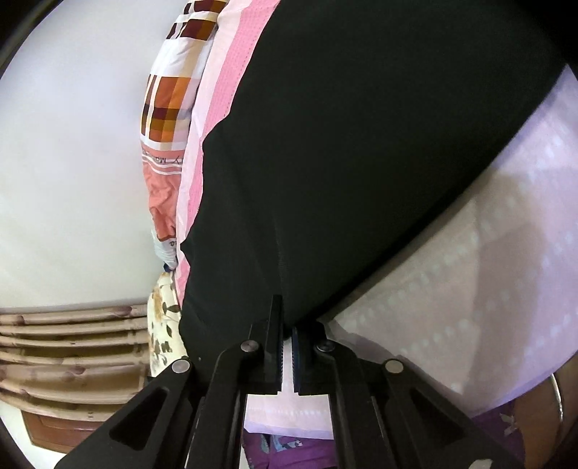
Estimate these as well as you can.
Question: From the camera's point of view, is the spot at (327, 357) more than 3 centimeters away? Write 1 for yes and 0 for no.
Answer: 1

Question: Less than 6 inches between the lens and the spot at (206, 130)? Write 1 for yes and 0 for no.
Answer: 0

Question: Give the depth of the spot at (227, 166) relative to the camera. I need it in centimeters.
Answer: Maybe 17.3 centimeters.

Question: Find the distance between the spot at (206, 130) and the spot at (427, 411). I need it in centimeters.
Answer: Best guess: 37.4 centimeters.

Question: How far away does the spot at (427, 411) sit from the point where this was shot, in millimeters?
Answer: Around 48 millimeters.

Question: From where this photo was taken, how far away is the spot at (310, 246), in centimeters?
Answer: It's roughly 10.8 centimeters from the lens.

